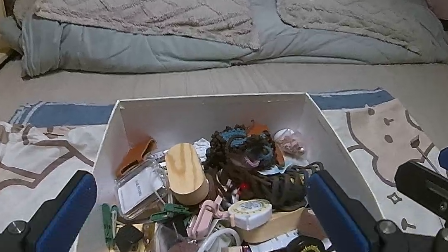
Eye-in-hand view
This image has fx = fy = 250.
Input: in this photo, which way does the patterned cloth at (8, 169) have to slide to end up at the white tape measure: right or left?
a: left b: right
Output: b
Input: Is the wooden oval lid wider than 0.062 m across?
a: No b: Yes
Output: a
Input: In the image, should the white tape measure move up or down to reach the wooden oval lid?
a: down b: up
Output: b
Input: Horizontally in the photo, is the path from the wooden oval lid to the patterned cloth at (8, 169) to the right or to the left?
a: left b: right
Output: a
